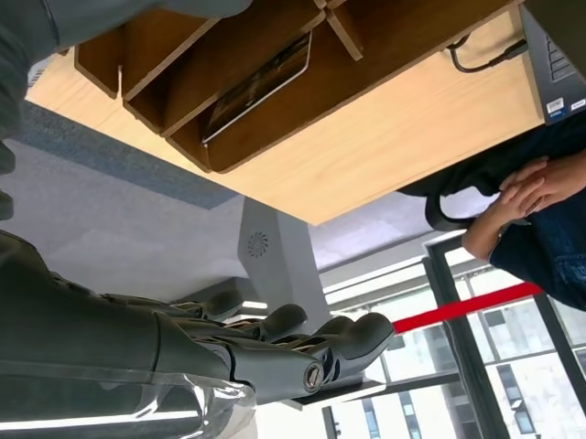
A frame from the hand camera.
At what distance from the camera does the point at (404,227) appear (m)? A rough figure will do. 3.4 m
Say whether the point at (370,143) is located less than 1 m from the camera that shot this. yep
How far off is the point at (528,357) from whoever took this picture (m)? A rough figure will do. 3.5 m
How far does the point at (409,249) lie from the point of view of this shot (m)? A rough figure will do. 3.7 m
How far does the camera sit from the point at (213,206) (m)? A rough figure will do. 2.3 m
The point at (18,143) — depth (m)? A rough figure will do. 1.5 m
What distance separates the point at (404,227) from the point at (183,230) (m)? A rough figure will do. 1.8 m
